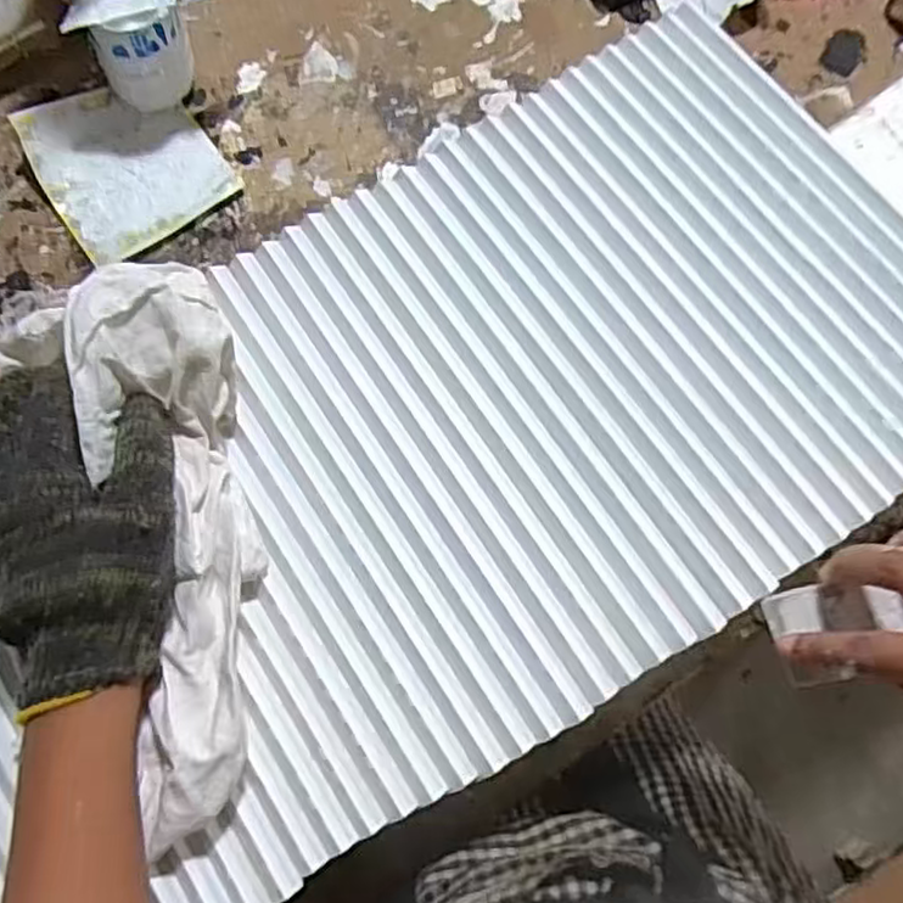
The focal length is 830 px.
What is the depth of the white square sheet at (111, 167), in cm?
56.5
